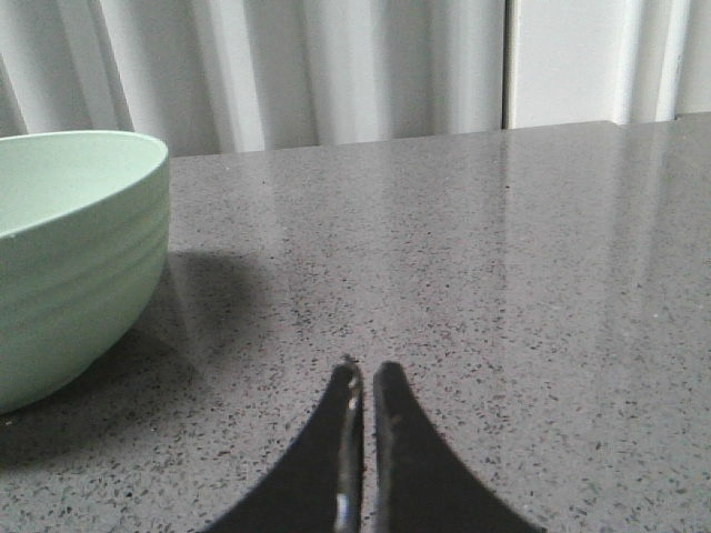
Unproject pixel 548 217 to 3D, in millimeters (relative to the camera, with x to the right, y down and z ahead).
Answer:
(137, -28, 398)

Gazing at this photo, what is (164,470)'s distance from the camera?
21.0 cm

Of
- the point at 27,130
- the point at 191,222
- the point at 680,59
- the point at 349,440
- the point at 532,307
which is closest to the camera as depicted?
the point at 349,440

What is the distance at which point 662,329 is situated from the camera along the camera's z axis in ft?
0.87

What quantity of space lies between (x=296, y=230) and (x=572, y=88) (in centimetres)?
38.3

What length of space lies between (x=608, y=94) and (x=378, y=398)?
0.62 meters

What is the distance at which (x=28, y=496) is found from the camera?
0.666 ft

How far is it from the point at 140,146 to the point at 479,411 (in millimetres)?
224

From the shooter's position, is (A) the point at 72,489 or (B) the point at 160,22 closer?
(A) the point at 72,489

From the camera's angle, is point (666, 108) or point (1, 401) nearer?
point (1, 401)

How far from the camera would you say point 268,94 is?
62.5cm

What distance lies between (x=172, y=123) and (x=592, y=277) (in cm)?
51.6

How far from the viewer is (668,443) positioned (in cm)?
20.1

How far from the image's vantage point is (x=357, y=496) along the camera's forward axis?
73mm

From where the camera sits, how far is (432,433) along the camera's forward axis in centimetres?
8.5

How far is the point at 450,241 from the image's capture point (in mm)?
375

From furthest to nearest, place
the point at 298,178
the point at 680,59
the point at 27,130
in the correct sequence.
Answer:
1. the point at 27,130
2. the point at 680,59
3. the point at 298,178

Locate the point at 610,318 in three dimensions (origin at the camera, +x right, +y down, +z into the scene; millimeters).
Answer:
(126, 32, 276)

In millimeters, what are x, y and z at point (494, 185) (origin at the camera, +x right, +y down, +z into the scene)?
(116, -60, 470)

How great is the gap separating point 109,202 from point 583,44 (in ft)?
1.80

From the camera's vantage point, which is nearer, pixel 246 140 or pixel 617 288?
pixel 617 288

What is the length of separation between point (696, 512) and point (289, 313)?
20.3cm

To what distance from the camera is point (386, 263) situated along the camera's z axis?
353 mm
